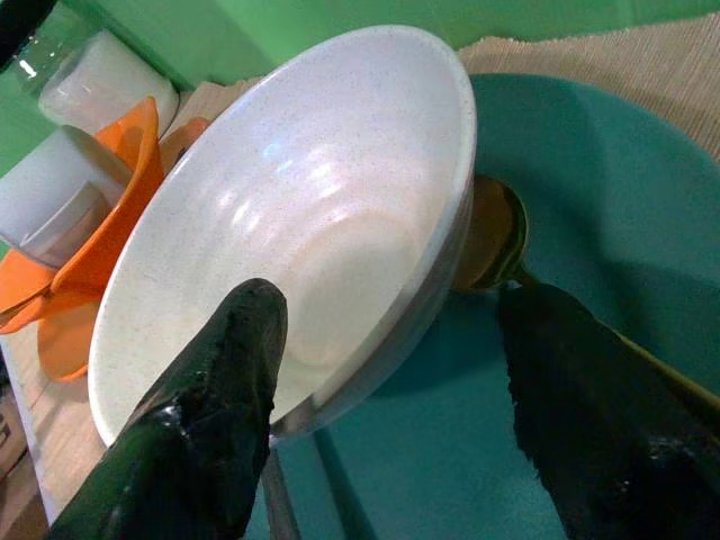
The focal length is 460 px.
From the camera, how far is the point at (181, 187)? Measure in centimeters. Looks like 19.4 cm.
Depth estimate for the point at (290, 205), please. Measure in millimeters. The camera is 193 mm from the point at (290, 205).
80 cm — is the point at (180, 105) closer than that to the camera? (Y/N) Y.
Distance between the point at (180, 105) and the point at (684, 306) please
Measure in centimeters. They're about 45.5 cm apart.
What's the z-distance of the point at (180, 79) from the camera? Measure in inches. 16.6 in or so.
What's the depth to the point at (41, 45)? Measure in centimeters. 36.9 cm from the camera.
